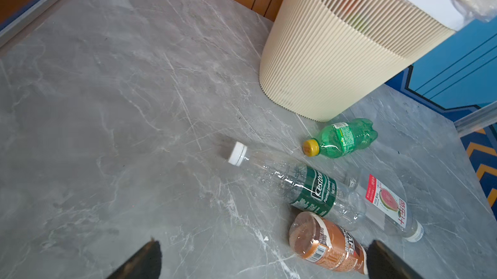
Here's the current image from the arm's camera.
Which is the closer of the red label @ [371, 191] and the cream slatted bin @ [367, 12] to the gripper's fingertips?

cream slatted bin

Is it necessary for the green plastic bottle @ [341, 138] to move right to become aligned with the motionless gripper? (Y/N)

N

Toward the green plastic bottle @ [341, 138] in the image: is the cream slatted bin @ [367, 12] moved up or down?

down

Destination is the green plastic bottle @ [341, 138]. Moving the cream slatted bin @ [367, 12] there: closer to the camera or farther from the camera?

farther

